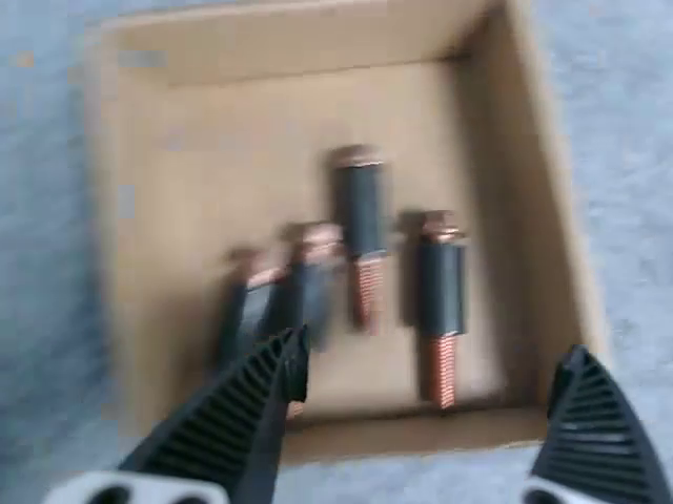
Depth comparison between the spot at (156, 445) and the cardboard box at (159, 126): which is farther? Return JSON. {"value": "cardboard box at (159, 126)"}
Q: distance between the cardboard box at (159, 126) and the spot at (630, 56) in m? Round it. Return JSON. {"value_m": 0.22}
How far off is the spot at (163, 36) from whoever took this picture in m? Round it. Return JSON. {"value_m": 0.18}
For the log: distance between the spot at (639, 398) and the spot at (156, 445) in m? Round it. Return JSON. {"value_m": 0.19}
Camera-to-spot at (639, 398) range in m? Round it. Return JSON. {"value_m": 0.19}
please estimate depth for the spot at (497, 180)
Report lengths in m. Round it. Return JSON. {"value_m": 0.20}
How far is the spot at (298, 72) from where the picture was taken in m? Round it. Return JSON. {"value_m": 0.21}
